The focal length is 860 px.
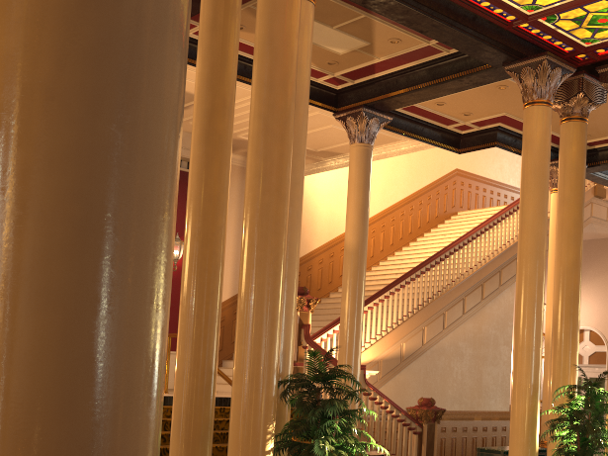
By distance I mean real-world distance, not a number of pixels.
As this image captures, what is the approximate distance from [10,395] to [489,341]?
16.3 m

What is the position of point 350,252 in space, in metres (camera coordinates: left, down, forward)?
(-0.71, 0.38, 12.85)

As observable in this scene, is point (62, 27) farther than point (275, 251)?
No

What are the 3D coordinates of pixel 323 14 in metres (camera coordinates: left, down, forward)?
(-0.22, -2.54, 10.66)

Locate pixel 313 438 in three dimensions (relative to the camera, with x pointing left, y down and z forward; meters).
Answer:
(-0.11, 1.68, 6.73)

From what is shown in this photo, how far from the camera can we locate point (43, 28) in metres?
1.39

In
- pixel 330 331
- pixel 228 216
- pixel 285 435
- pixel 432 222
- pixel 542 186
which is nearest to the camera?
pixel 285 435

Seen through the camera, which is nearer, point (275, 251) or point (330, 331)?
point (275, 251)

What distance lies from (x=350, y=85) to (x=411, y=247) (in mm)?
8355

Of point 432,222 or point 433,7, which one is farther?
point 432,222

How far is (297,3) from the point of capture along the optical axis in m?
7.03

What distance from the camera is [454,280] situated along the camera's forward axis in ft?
53.3

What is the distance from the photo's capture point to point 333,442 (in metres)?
6.90

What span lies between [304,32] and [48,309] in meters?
7.13

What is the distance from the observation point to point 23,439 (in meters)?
1.28

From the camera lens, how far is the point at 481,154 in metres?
23.3

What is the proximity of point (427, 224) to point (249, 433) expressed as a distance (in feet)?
51.7

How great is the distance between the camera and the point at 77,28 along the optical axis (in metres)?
1.39

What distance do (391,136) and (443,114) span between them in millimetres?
1892

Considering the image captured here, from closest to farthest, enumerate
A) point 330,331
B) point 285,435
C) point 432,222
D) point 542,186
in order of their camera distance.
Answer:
point 285,435 < point 542,186 < point 330,331 < point 432,222

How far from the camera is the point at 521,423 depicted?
1003 cm

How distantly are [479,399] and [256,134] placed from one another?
37.0 ft

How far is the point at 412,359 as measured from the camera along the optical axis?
15380 mm
